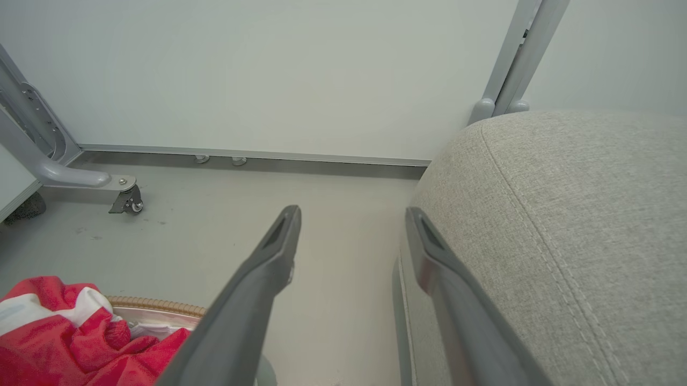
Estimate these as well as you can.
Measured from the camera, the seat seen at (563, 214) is 0.168m away.
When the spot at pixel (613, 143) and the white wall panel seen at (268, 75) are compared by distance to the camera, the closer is the spot at pixel (613, 143).
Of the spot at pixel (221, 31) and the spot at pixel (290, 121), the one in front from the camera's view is the spot at pixel (221, 31).
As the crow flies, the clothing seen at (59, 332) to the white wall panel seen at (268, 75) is 0.462m.
